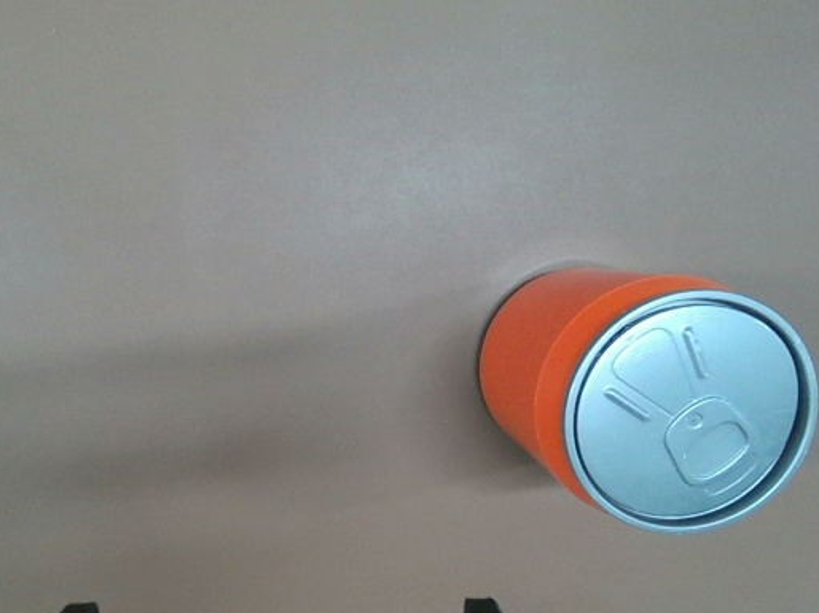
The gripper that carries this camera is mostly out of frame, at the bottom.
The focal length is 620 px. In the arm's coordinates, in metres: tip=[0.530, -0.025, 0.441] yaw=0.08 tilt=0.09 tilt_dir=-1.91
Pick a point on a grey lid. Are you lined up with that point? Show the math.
Grey lid: pixel (690, 413)
Going straight down, the gripper lands at: (325, 354)
Offset right in the image ≈ 0.243 m
Offset up in the image ≈ -0.010 m
Image right, in the arm's axes = (cos(yaw), sin(yaw)) = (cos(0.08), sin(0.08)) = (0.997, 0.080)
Image up, in the arm's axes = (-sin(yaw), cos(yaw)) = (-0.080, 0.997)
Move = offset right × image right + offset up × image up = 0.243 × (0.997, 0.080) + (-0.010) × (-0.080, 0.997) = (0.243, 0.009) m
Goal = tip + move = (0.530, -0.025) + (0.243, 0.009) = (0.773, -0.016) m
Length of the move = √(0.243² + 0.009²) = 0.243 m
Lined up (within 0.02 m)? 0.243 ≥ 0.02, so no
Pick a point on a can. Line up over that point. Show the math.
Can: pixel (662, 394)
Going straight down, the gripper lands at: (325, 354)
Offset right in the image ≈ 0.224 m
Offset up in the image ≈ 0.003 m
Image right, in the arm's axes = (cos(yaw), sin(yaw)) = (cos(0.08), sin(0.08)) = (0.997, 0.080)
Image up, in the arm's axes = (-sin(yaw), cos(yaw)) = (-0.080, 0.997)
Move = offset right × image right + offset up × image up = 0.224 × (0.997, 0.080) + 0.003 × (-0.080, 0.997) = (0.223, 0.021) m
Goal = tip + move = (0.530, -0.025) + (0.223, 0.021) = (0.753, -0.004) m
Length of the move = √(0.223² + 0.021²) = 0.224 m
Lined up before moving (within 0.02 m)? 0.224 ≥ 0.02, so no
